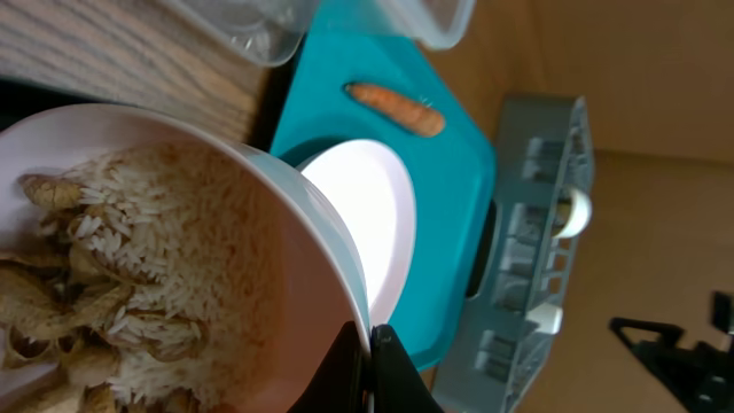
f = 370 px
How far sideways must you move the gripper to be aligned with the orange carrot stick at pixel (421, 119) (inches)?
Right: 1.8 in
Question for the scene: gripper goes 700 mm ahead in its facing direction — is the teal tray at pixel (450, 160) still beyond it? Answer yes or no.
No
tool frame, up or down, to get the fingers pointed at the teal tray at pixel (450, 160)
Down
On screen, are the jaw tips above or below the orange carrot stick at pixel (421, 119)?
Below
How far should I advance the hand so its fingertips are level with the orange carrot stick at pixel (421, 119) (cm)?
24.2 cm
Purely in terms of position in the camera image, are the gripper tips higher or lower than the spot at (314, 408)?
Higher
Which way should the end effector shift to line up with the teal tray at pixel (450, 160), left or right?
Right
